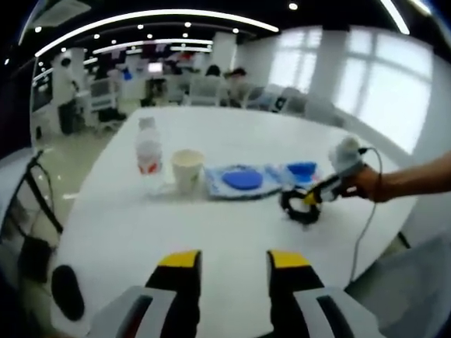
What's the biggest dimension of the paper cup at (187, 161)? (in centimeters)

9.7cm

